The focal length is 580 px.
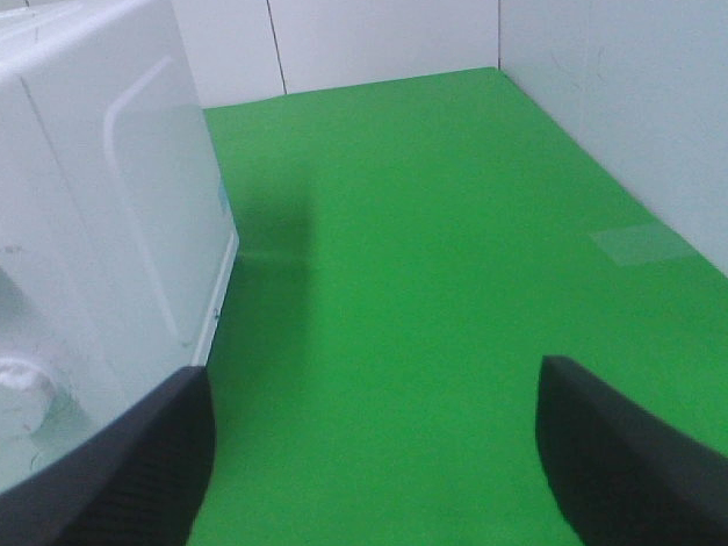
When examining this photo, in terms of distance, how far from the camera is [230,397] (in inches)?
15.53

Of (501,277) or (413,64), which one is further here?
(413,64)

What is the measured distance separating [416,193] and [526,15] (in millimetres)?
376

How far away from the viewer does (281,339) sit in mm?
443

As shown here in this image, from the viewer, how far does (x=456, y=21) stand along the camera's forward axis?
906 millimetres

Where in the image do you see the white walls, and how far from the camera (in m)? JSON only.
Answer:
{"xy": [377, 33], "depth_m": 0.905}

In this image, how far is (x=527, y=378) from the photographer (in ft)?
1.298

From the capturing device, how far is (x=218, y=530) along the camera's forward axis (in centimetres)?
31.6

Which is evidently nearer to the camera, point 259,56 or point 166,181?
point 166,181

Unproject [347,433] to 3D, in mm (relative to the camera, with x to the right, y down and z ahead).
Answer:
(-10, 100, 368)

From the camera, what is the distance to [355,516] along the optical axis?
32.1cm

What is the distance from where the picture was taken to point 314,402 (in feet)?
1.277

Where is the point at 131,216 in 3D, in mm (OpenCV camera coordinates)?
(-122, -30, 307)

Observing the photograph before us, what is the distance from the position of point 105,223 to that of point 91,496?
223mm

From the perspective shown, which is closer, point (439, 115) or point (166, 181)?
point (166, 181)

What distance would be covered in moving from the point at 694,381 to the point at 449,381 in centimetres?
15.2

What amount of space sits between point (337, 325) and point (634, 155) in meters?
0.341

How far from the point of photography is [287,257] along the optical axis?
0.540 meters
